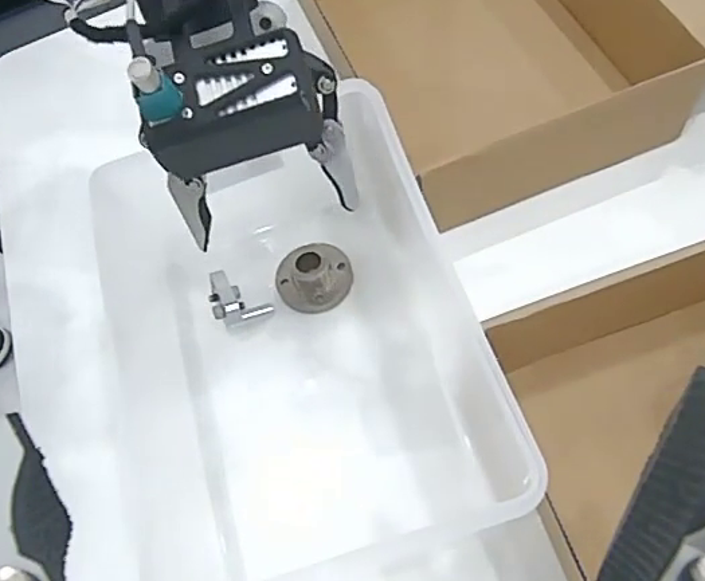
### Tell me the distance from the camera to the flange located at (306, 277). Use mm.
Depth: 464 mm.

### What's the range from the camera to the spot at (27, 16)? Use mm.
Somewhere near 1024 mm.

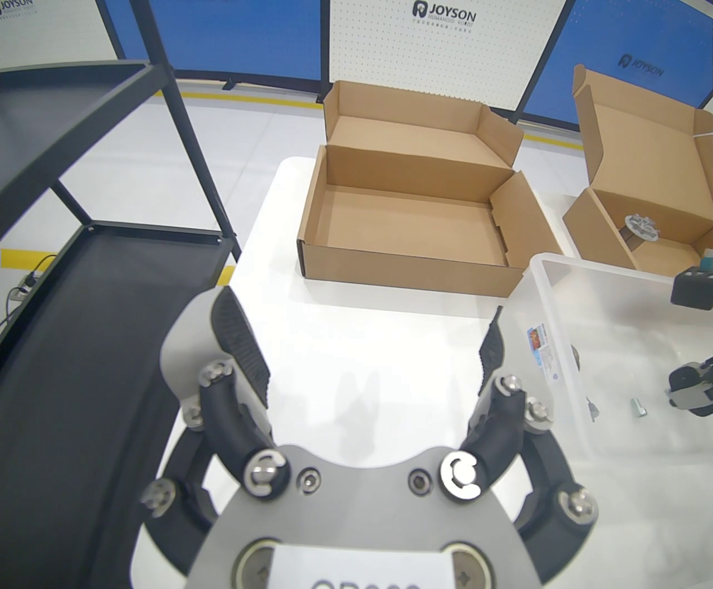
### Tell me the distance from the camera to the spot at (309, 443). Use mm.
Depth: 240 mm.

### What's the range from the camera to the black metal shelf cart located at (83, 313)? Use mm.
Somewhere near 492 mm.

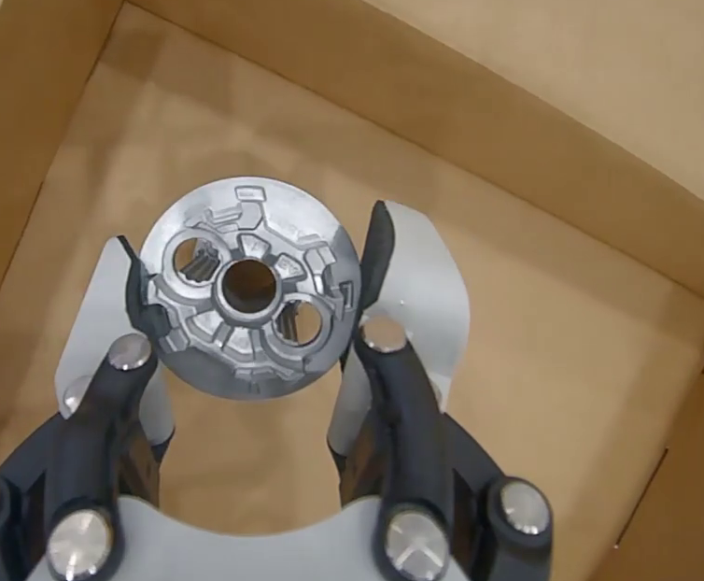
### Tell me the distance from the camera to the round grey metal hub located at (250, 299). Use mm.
Depth: 109 mm.

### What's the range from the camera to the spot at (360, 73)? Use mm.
Somewhere near 134 mm.

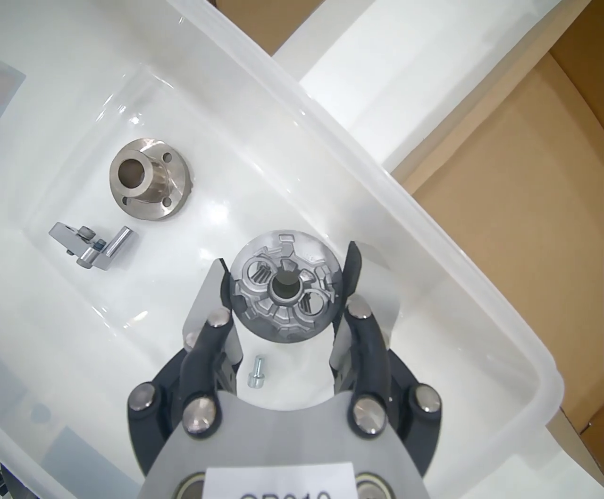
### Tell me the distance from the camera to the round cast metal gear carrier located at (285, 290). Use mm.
Depth: 101 mm.

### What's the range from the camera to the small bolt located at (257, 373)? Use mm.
Somewhere near 174 mm.

